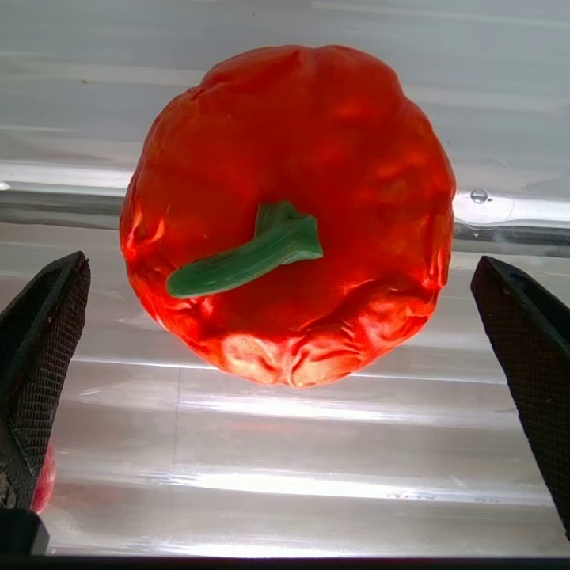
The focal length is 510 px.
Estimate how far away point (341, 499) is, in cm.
17.8
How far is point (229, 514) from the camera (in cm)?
18.1
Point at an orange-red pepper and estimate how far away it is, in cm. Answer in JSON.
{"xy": [287, 213], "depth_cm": 9.9}
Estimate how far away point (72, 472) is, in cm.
18.4
